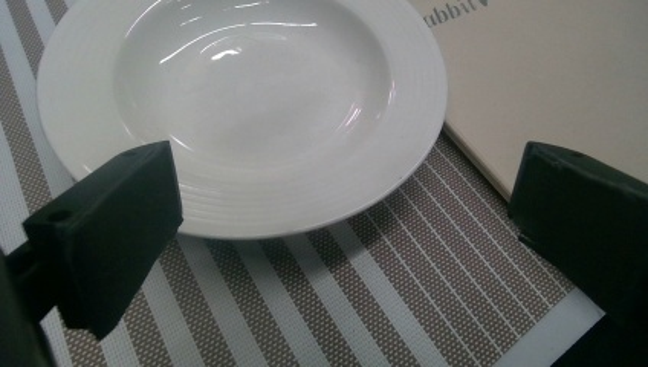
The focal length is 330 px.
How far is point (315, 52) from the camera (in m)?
0.220
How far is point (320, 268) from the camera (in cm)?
16.4
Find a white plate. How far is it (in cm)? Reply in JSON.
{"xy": [289, 89], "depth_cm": 20.7}
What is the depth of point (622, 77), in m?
0.242
